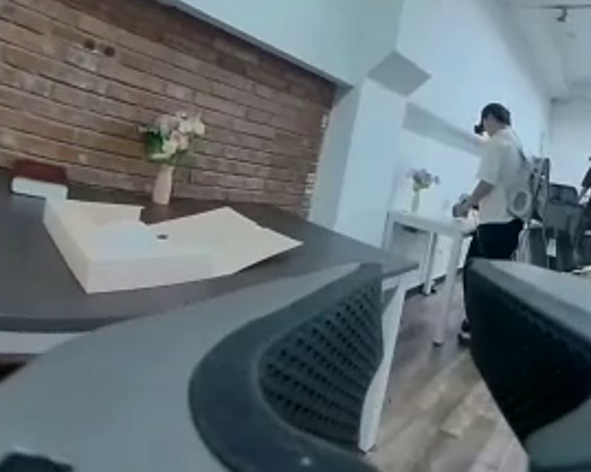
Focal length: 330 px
how far apart pixel (x=420, y=218) and pixel (x=425, y=240)
I need it in m. Digits only.
=> 0.67
how far apart pixel (x=515, y=5) and pixel (x=343, y=203)
I need it in m. Digits only.
=> 3.05
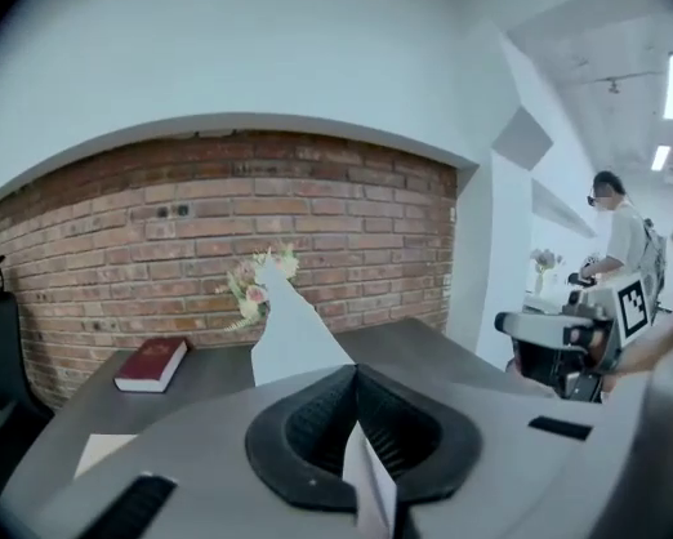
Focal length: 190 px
how far apart the brick wall at pixel (x=205, y=222) and pixel (x=244, y=161)
I need it in m. Digits only.
=> 0.22
how far apart pixel (x=282, y=223) and pixel (x=406, y=275)
I need it in m. Digits only.
=> 0.52
